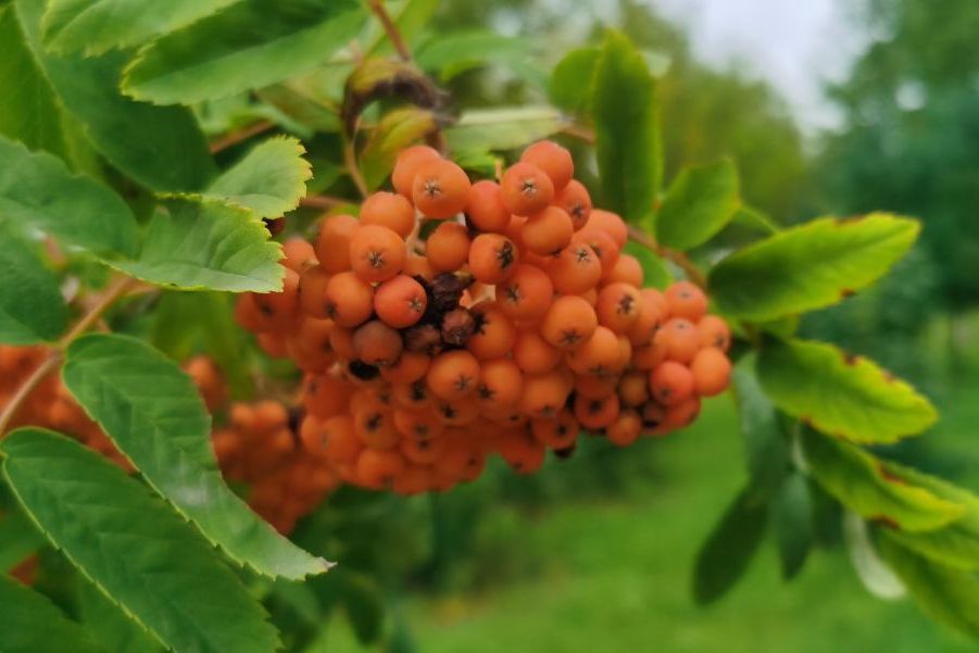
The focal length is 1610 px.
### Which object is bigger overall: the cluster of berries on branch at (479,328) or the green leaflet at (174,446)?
the cluster of berries on branch

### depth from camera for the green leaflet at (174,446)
24.7 cm

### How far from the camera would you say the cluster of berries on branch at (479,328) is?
26.6 cm

